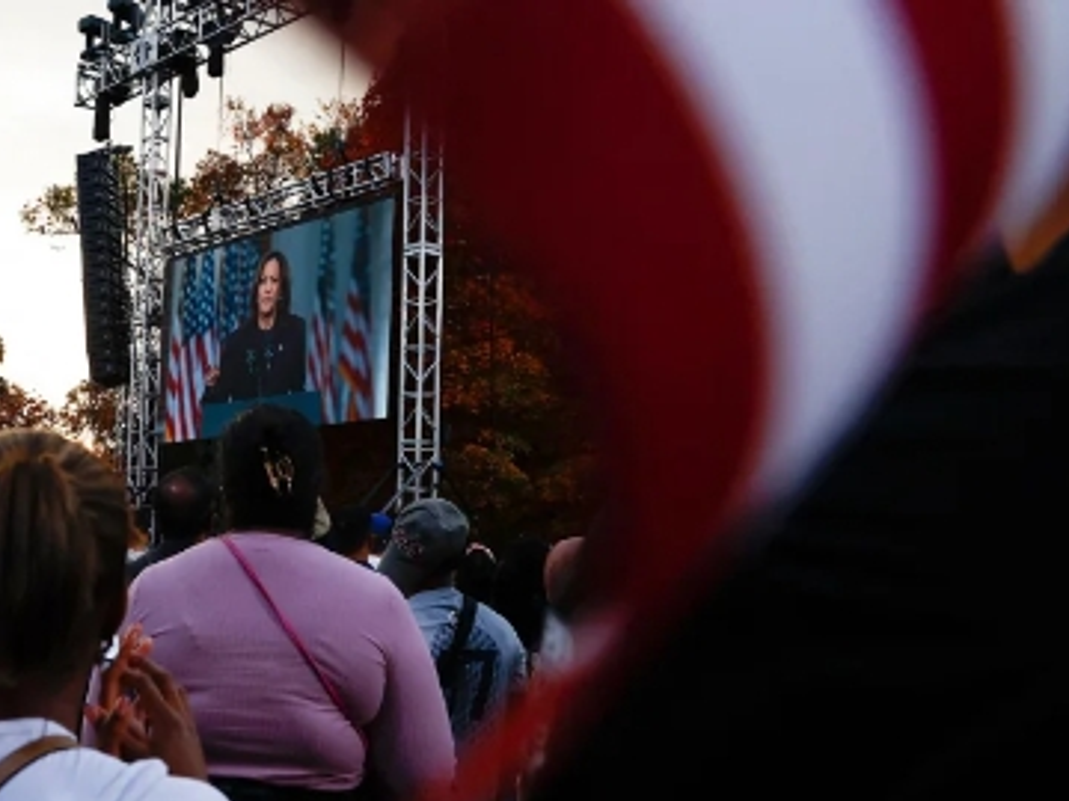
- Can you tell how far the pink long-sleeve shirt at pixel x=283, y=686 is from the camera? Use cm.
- Its depth is about 429.1 centimeters.
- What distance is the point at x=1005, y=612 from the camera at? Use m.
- It's 2.680 meters away.
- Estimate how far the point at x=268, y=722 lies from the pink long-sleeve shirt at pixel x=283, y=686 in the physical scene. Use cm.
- Looks like 6.3 centimeters.
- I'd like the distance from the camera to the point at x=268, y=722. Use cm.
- About 428.6 centimeters.
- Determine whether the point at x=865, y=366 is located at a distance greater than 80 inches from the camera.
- yes
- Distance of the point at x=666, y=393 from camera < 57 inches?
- no
